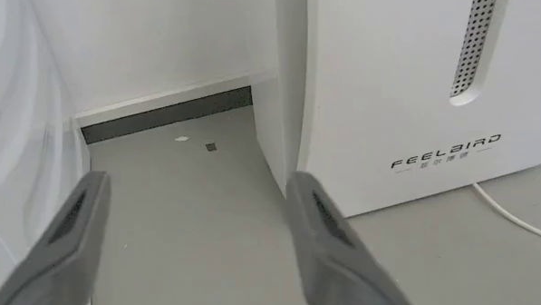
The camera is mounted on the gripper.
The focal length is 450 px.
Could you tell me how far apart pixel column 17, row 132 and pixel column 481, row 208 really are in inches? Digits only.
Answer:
23.4
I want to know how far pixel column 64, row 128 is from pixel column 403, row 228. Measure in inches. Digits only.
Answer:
20.1
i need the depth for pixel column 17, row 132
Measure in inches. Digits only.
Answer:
16.7
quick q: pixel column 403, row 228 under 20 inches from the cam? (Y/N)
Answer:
N
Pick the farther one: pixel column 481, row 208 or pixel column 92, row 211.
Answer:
pixel column 481, row 208
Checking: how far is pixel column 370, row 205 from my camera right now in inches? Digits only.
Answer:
24.7
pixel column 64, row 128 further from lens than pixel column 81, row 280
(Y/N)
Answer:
Y
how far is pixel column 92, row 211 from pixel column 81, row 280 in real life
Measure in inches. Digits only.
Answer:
0.6
